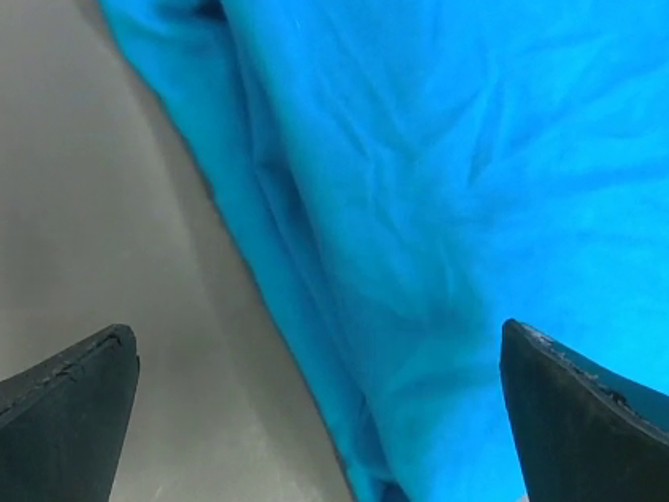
| viewer distance to the spot at column 158, row 475 (cm) | 17.5 |
| real distance the spot at column 382, row 363 to the spot at column 358, row 427 (cm) | 3.6 |
| depth reading for the spot at column 382, row 363 (cm) | 15.9 |
| camera proximity the spot at column 594, row 430 vs the spot at column 337, row 353 | spot at column 594, row 430 |
